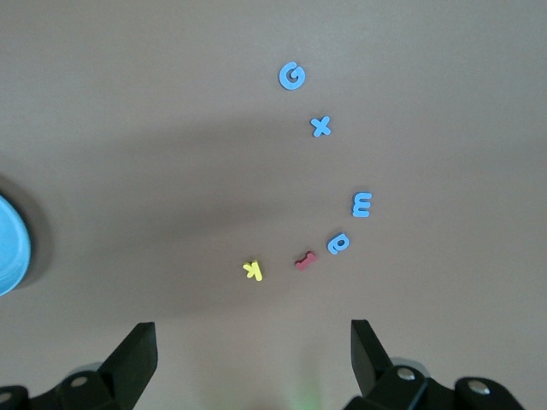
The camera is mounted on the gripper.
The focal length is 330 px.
Should the end effector go left or right so it's aligned with the blue letters? Answer: Right.
What's the spacing between the jaw tips and the red letter? Answer: Roughly 14 inches.
What's the along-axis gap between the gripper tips and the blue letters? Answer: Roughly 13 inches.
